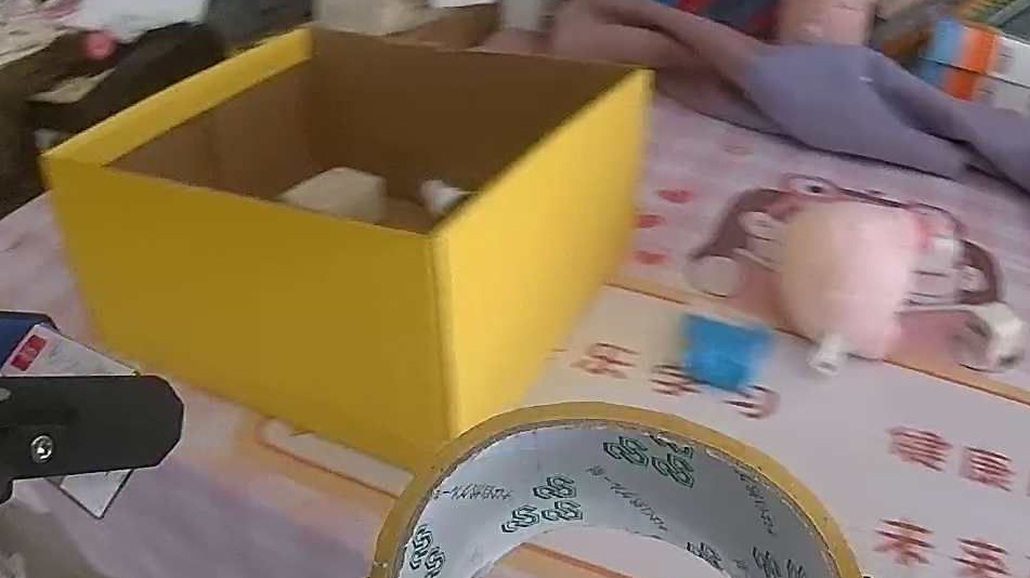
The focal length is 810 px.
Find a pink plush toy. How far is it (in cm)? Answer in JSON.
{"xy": [848, 254], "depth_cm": 38.7}
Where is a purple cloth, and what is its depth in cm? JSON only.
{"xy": [831, 99], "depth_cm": 61.5}
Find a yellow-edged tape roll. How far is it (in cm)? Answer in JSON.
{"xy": [560, 464], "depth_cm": 14.9}
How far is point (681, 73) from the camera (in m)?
0.684
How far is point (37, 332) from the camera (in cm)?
16.5
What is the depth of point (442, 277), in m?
0.269
